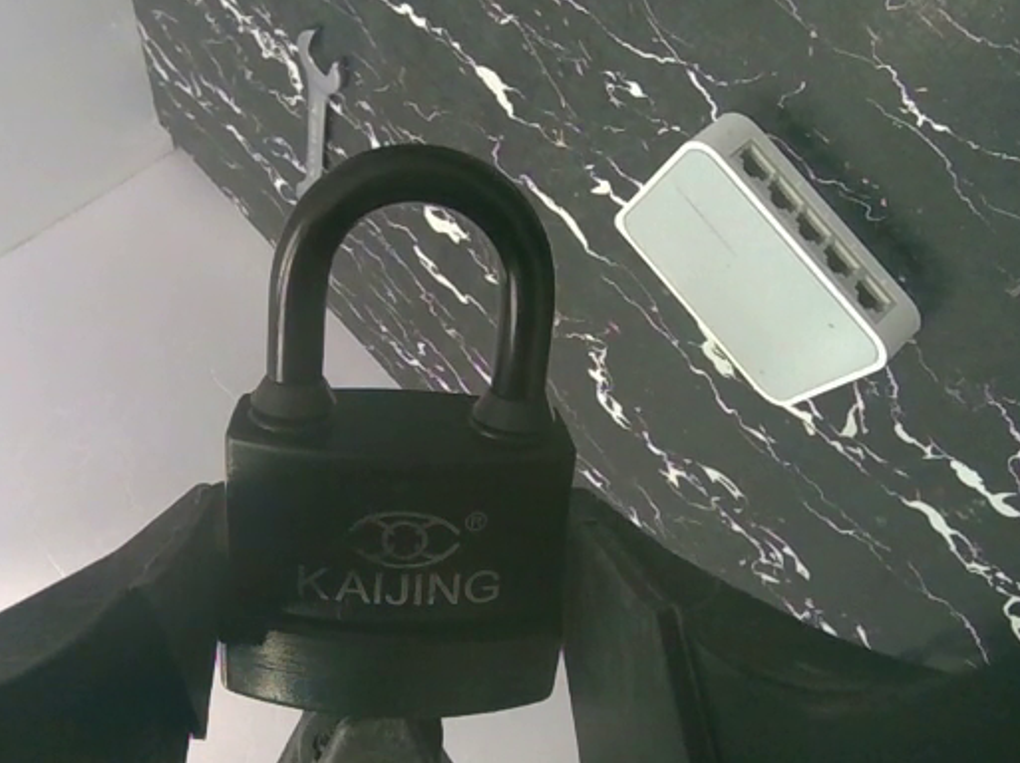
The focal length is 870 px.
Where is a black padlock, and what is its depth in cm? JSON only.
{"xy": [400, 487], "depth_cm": 12.6}
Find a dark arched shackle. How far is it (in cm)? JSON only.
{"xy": [406, 171], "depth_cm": 11.9}
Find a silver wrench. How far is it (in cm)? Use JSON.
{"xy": [325, 82], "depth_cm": 51.6}
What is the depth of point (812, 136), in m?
0.29
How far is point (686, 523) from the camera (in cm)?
51.4
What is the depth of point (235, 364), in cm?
81.1
